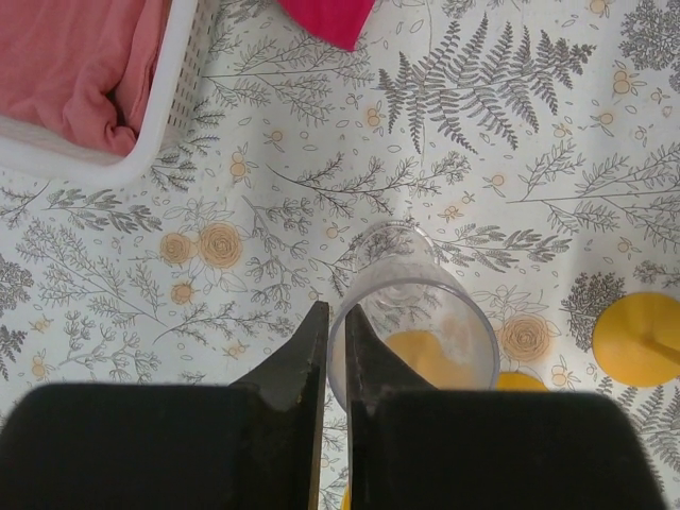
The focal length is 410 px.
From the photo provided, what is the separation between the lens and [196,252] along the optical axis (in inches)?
13.89

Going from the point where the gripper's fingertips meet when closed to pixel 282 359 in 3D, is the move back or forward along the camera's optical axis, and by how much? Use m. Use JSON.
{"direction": "back", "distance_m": 0.057}

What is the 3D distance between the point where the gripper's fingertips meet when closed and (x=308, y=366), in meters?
0.061

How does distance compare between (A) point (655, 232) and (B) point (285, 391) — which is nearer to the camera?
(B) point (285, 391)

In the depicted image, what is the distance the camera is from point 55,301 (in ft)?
1.231

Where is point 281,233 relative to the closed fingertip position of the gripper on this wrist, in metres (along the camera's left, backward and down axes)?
(0.047, -0.193, -0.041)

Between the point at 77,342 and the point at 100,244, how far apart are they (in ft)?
0.316

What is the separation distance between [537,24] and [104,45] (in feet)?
0.988

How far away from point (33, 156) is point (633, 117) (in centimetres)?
40.6

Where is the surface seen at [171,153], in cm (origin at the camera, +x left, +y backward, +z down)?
(14.3, -34.5, -9.0)

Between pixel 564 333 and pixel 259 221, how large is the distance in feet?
0.856

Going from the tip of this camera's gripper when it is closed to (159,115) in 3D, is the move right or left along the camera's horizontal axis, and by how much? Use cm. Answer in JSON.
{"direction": "left", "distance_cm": 10.0}

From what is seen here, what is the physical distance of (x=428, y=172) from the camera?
32.2cm

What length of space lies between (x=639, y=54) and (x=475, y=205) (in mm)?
155

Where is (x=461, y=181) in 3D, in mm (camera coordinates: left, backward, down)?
(-92, -320, -62)

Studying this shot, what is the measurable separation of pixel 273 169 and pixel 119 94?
0.388 feet

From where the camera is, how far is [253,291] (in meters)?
0.351

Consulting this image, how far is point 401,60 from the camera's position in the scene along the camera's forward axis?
1.030 feet

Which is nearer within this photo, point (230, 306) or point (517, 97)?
point (517, 97)

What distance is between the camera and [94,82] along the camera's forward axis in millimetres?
258

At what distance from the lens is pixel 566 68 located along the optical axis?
11.85 inches

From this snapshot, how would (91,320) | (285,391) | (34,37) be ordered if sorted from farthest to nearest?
1. (91,320)
2. (34,37)
3. (285,391)

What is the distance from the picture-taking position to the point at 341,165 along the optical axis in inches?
12.96

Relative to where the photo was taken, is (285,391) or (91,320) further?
(91,320)

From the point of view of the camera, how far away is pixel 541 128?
30.8 cm

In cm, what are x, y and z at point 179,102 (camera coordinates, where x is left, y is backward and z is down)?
(11.3, -28.4, -11.0)

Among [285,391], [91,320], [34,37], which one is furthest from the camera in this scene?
[91,320]
